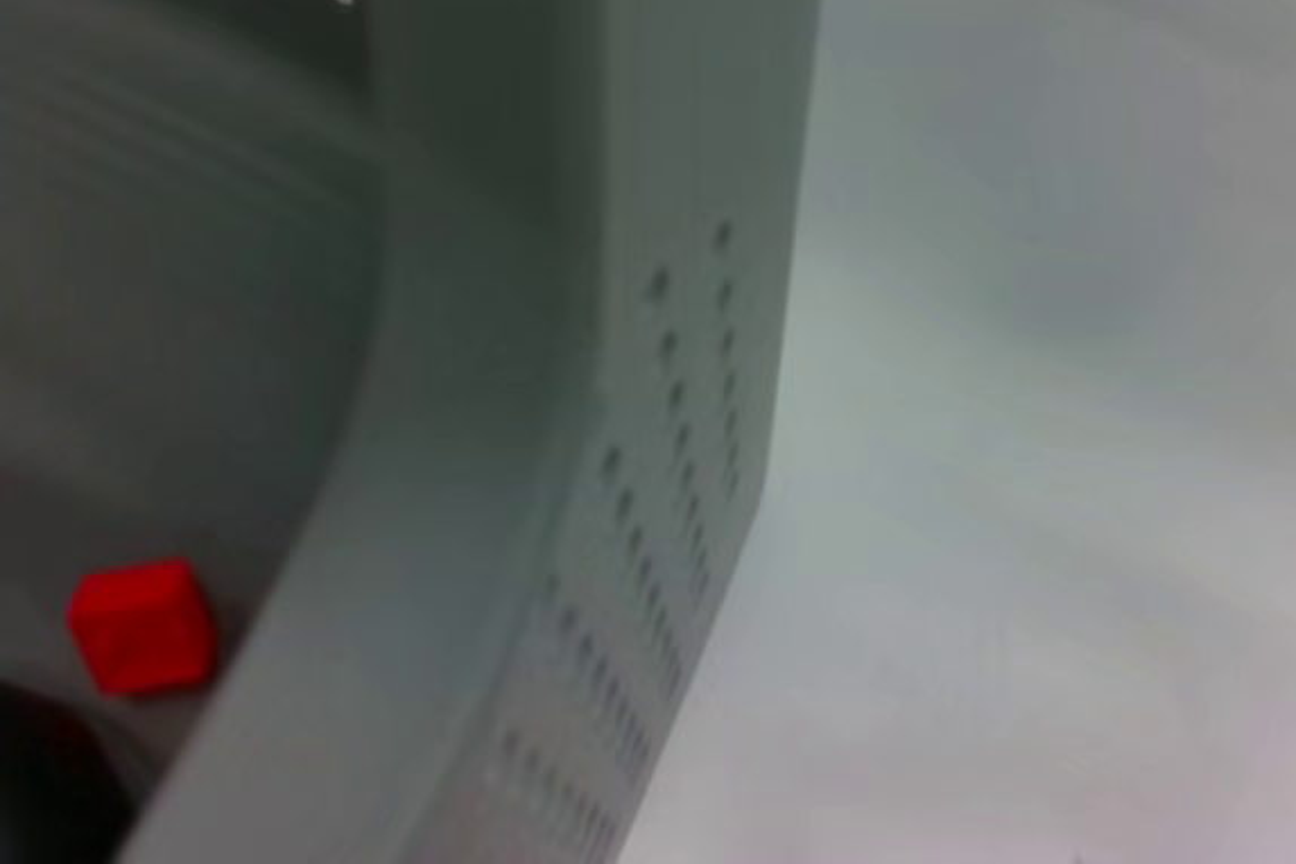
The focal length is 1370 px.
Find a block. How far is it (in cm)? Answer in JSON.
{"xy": [143, 623], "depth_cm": 19.6}
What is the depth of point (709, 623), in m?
0.197
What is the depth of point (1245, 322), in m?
0.228
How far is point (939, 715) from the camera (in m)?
0.205
